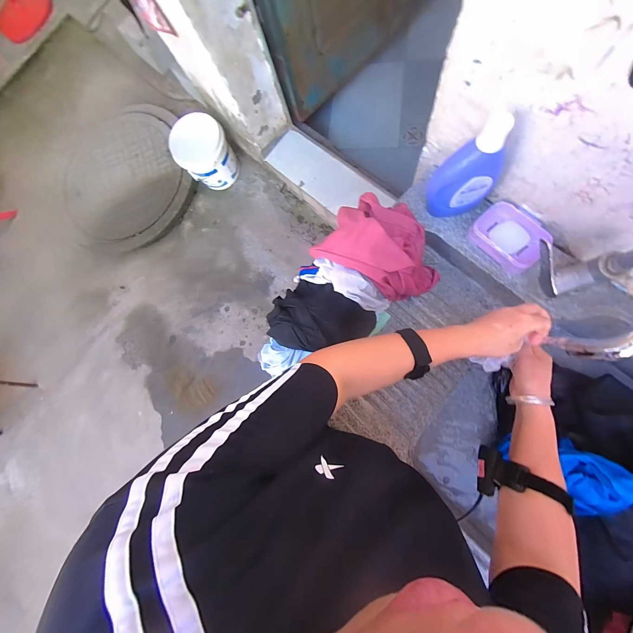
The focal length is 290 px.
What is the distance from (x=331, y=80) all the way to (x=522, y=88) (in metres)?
1.27

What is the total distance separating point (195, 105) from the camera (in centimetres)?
178.2

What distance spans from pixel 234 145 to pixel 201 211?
391 millimetres

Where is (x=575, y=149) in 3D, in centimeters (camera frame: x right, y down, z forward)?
(34.8, -22.4, 38.6)

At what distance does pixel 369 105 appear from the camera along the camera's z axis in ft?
4.92

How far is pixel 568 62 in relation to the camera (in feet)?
1.06

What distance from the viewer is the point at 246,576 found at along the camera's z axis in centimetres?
17.1

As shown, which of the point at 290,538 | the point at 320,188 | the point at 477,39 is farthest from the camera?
the point at 320,188

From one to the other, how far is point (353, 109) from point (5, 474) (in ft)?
9.67

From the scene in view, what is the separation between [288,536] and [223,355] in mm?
1466

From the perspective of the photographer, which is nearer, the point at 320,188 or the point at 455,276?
the point at 455,276

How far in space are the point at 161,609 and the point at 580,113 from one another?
595 mm

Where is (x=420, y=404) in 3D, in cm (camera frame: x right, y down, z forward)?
(20.4, 17.2, 56.2)

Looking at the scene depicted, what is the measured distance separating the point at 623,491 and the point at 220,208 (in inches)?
69.63

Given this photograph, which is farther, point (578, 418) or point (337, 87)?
point (337, 87)

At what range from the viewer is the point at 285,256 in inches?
60.03

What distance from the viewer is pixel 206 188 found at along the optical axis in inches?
62.78

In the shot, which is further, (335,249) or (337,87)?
(337,87)

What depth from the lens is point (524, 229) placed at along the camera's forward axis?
0.53 meters

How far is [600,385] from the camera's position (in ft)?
1.96

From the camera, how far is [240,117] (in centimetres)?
121.0

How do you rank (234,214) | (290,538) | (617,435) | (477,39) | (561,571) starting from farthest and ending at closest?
(234,214) > (617,435) > (477,39) > (561,571) > (290,538)

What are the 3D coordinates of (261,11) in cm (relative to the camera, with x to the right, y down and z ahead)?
(-18.1, -101.3, 95.5)
